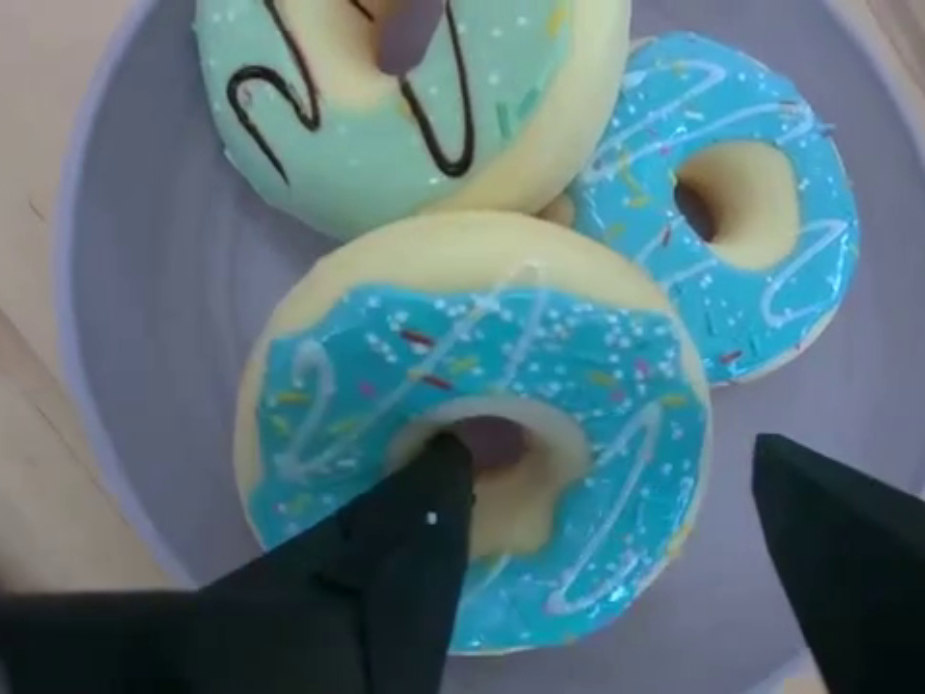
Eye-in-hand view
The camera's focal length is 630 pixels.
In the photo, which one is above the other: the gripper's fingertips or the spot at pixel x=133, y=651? In the photo, the gripper's fingertips are above the spot at pixel x=133, y=651.
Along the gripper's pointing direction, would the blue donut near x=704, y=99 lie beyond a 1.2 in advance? yes
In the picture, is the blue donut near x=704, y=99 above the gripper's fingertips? Yes.
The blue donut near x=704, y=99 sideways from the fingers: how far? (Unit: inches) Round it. 1 in right, approximately.
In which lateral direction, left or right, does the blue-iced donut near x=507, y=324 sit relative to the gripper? Left, that's it.
